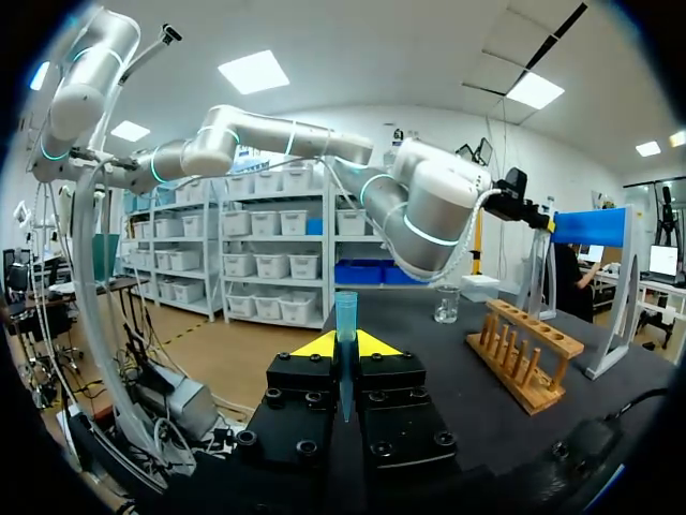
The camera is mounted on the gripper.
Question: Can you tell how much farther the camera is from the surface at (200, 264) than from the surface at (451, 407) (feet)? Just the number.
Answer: 7.8

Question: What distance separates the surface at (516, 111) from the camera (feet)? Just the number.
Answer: 6.2

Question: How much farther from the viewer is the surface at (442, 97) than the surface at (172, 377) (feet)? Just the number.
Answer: 4.5

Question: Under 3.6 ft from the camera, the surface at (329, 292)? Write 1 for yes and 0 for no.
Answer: 0

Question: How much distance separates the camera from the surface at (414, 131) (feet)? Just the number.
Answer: 7.8

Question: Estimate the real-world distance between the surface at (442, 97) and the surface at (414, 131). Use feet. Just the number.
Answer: 1.9

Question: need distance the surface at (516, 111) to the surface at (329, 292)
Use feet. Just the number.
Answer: 10.6

